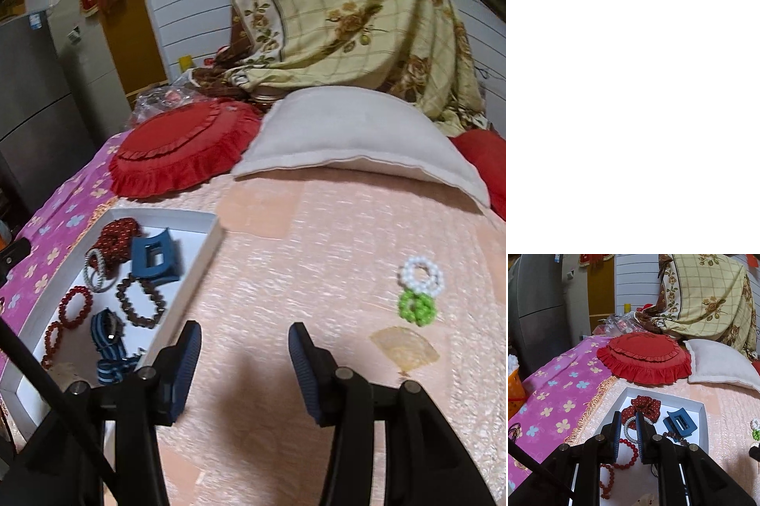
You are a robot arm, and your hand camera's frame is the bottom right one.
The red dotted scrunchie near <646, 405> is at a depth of 10.3 in.
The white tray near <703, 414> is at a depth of 9.3 in.
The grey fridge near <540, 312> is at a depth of 27.4 in.
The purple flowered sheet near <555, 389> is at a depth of 13.3 in.
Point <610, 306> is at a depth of 41.0 in.
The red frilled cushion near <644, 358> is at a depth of 14.1 in.
